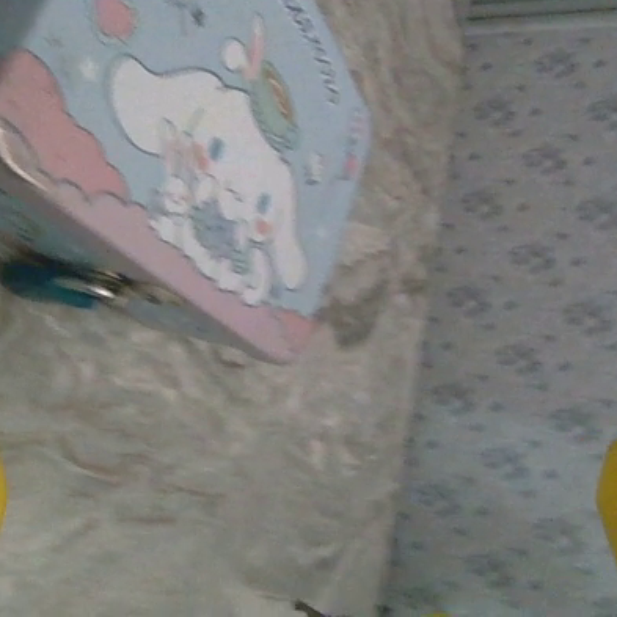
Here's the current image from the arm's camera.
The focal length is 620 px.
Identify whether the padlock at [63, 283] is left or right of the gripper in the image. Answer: left
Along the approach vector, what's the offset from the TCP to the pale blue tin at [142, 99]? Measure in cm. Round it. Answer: about 10cm
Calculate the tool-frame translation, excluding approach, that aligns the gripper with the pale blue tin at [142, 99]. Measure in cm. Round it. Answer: 4cm to the left; 3cm up
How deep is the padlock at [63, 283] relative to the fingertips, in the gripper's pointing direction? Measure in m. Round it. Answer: about 0.11m
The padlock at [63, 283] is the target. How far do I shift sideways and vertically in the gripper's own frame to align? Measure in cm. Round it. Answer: 8cm to the left; 3cm down
